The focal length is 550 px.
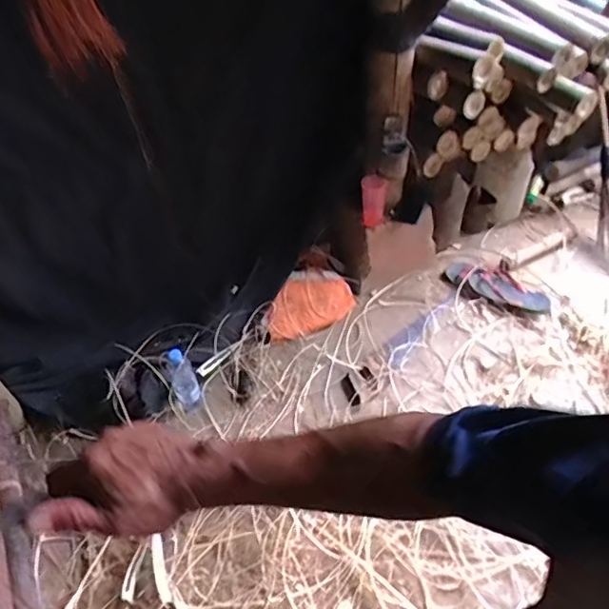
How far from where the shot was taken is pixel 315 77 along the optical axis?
1.531 metres

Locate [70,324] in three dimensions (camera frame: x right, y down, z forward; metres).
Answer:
(-0.674, 0.056, 1.590)

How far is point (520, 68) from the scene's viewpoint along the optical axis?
1378 mm

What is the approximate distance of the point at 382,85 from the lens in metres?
1.419

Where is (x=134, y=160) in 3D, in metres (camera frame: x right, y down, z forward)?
(-0.418, -0.355, 1.358)

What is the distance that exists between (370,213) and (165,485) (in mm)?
1328

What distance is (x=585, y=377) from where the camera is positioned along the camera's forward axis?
1589mm

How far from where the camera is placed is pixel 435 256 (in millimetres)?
1824

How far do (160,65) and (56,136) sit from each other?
52.0cm

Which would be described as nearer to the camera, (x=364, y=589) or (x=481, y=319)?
(x=364, y=589)

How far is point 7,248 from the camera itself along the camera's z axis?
1.448m

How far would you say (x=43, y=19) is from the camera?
3.278 feet

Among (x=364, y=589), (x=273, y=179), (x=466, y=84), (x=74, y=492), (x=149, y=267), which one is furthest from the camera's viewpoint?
(x=273, y=179)

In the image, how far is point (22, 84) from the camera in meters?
1.242

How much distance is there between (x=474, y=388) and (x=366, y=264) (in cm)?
49.6

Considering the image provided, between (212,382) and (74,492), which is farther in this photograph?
(212,382)

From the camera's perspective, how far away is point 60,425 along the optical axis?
5.055 feet

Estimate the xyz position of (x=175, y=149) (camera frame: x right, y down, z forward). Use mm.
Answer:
(-402, -482, 1719)

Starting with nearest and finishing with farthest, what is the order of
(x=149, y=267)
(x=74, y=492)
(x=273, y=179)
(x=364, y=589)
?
(x=74, y=492)
(x=364, y=589)
(x=149, y=267)
(x=273, y=179)

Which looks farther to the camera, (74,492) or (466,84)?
(466,84)

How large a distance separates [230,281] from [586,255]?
46.79 inches

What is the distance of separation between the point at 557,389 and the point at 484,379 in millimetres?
202

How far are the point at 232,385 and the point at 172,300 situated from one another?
0.306 meters
